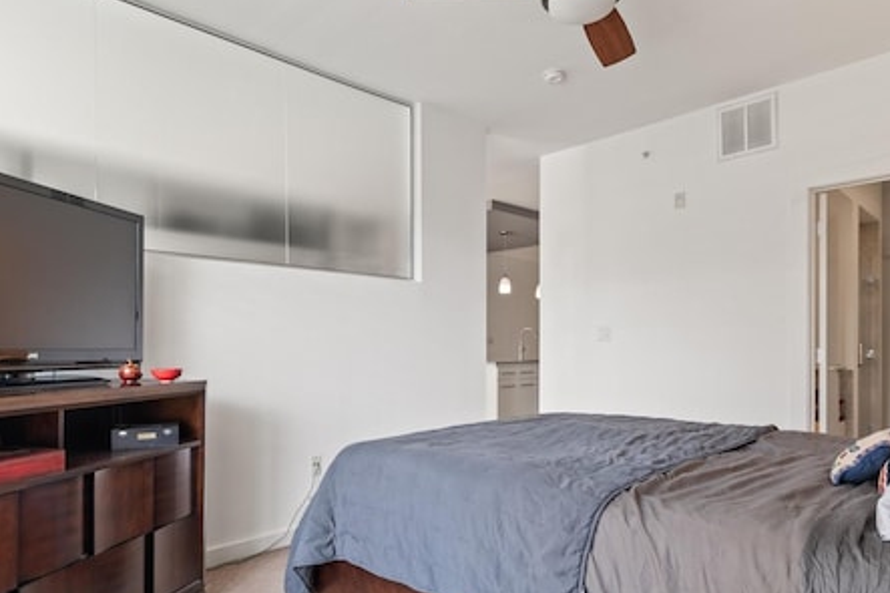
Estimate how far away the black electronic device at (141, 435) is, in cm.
209.8
